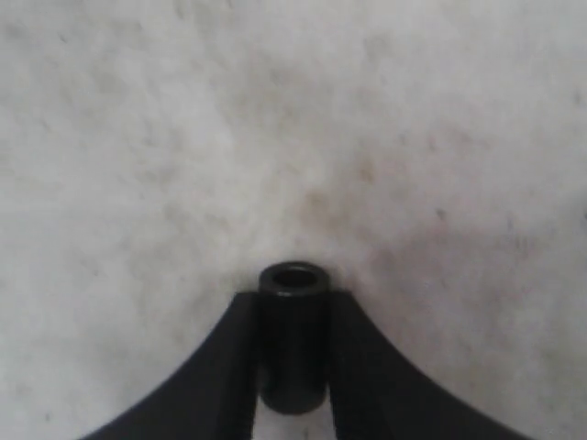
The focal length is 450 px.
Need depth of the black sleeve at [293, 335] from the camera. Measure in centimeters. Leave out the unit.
10.5
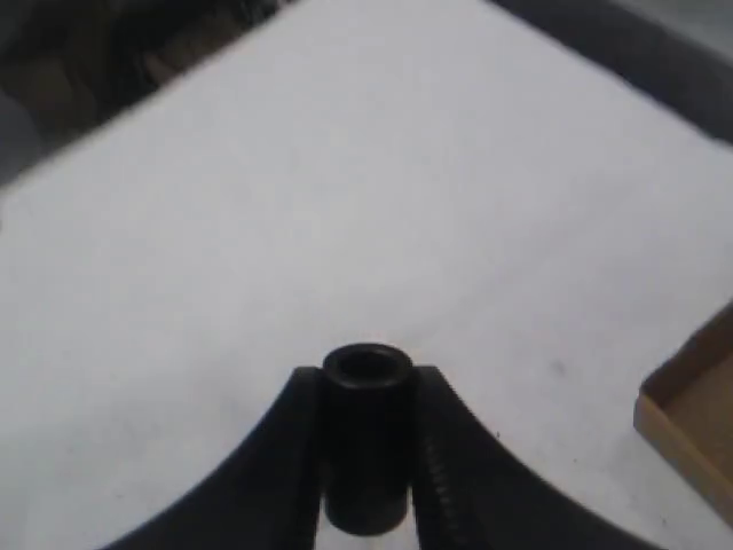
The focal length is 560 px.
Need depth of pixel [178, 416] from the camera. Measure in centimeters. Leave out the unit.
39.5
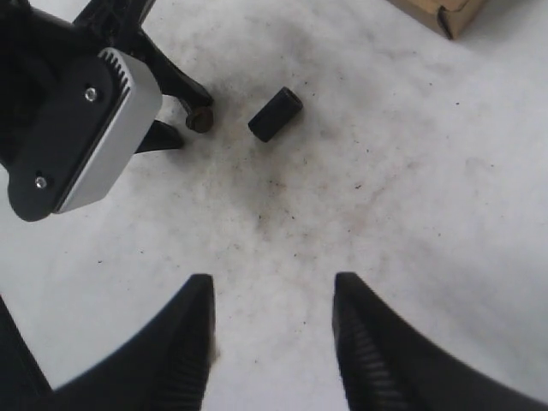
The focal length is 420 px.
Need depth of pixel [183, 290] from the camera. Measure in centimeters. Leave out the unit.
10.3
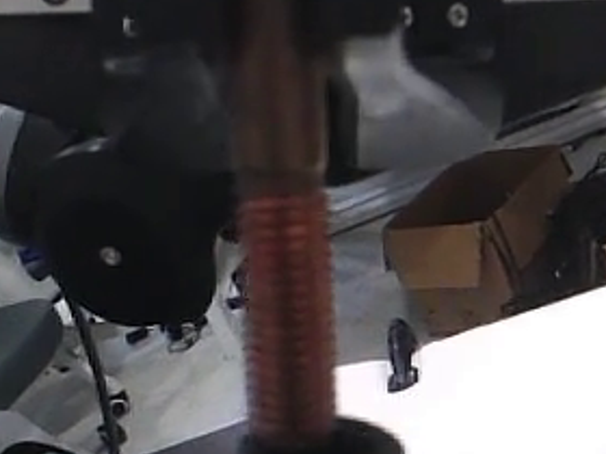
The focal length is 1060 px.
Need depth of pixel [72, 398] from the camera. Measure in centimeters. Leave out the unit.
254.0
